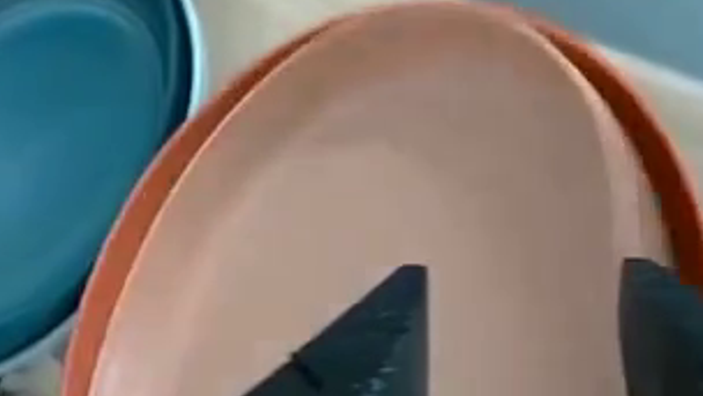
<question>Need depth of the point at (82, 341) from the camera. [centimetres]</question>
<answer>About 24.9 cm</answer>
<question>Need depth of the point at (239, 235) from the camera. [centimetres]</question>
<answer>About 24.7 cm</answer>
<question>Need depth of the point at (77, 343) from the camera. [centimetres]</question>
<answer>About 24.9 cm</answer>
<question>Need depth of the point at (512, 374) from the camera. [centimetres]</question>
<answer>About 18.4 cm</answer>
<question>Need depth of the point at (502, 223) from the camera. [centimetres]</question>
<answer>About 19.8 cm</answer>
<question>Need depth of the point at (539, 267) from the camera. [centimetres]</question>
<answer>About 18.7 cm</answer>
